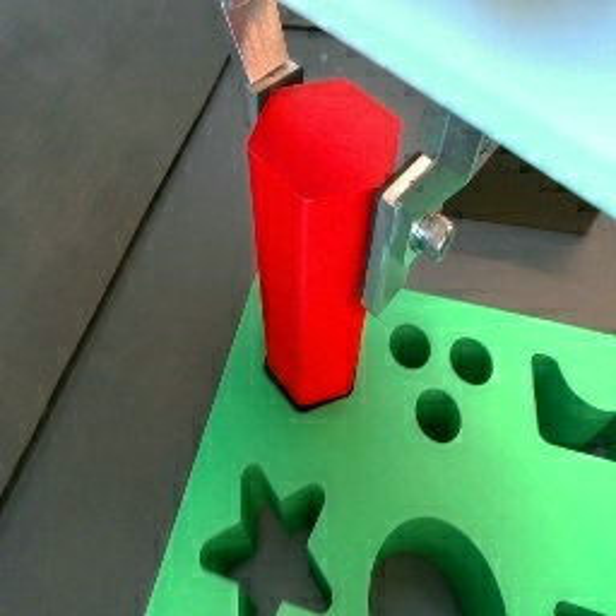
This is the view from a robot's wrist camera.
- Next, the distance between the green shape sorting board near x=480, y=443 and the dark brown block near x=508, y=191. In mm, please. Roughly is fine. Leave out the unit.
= 183
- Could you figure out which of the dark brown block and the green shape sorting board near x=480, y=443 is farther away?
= dark brown block
